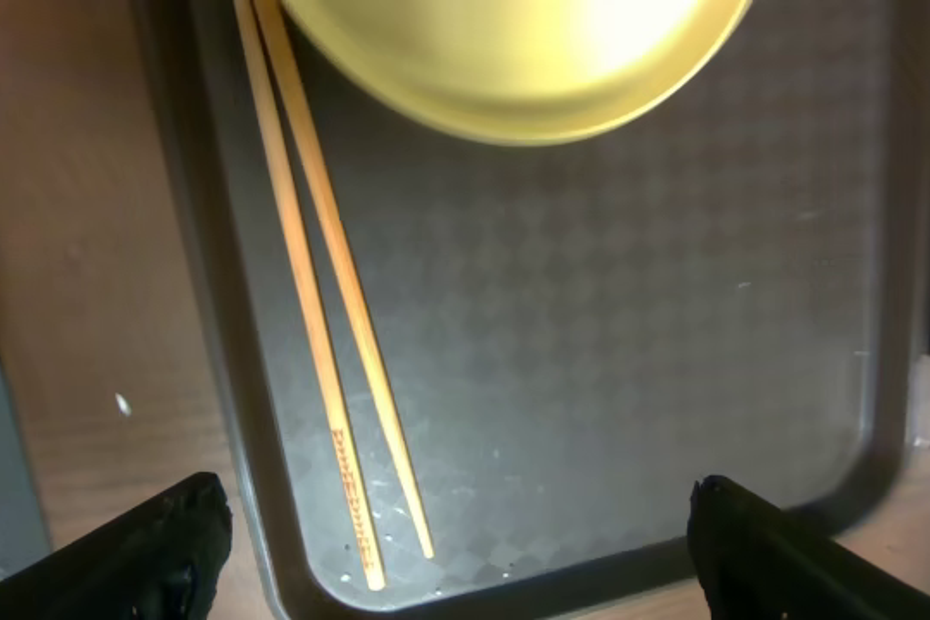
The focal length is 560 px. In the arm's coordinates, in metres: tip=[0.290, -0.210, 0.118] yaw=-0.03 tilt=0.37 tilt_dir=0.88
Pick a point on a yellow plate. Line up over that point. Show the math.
Yellow plate: pixel (515, 71)
Spot straight below the gripper: (376, 343)
Error right in the image ≈ 0.052 m
Error up in the image ≈ 0.102 m
Image right, in the arm's axes = (cos(yaw), sin(yaw)) = (cos(-0.03), sin(-0.03)) = (1.000, -0.030)
Image up, in the arm's axes = (-sin(yaw), cos(yaw)) = (0.030, 1.000)
Move = error right × image right + error up × image up = 0.052 × (1.000, -0.030) + 0.102 × (0.030, 1.000) = (0.055, 0.100) m
Goal = tip + move = (0.290, -0.210) + (0.055, 0.100) = (0.345, -0.110) m
Distance to move = √(0.055² + 0.100²) = 0.114 m
Already lined up (within 0.02 m)? 0.114 ≥ 0.02, so no
